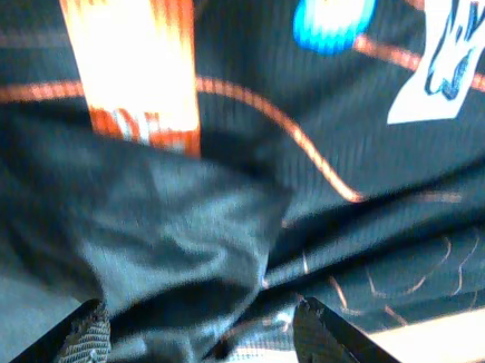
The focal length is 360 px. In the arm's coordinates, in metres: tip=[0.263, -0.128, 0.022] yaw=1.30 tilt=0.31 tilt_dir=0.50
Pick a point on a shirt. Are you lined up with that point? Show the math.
Shirt: pixel (176, 228)
Going straight down, the gripper lands at: (188, 271)
Offset right in the image ≈ -0.003 m
Offset up in the image ≈ 0.018 m
Image right, in the arm's axes = (cos(yaw), sin(yaw)) = (cos(1.30), sin(1.30)) = (0.267, 0.964)
Image up, in the arm's axes = (-sin(yaw), cos(yaw)) = (-0.964, 0.267)
Move = offset right × image right + offset up × image up = -0.003 × (0.267, 0.964) + 0.018 × (-0.964, 0.267) = (-0.018, 0.002) m
New position = tip + move = (0.263, -0.128) + (-0.018, 0.002) = (0.245, -0.126) m
Distance to move = √((-0.018)² + 0.002²) = 0.018 m
Lined up (within 0.02 m)? 0.018 < 0.02, so yes
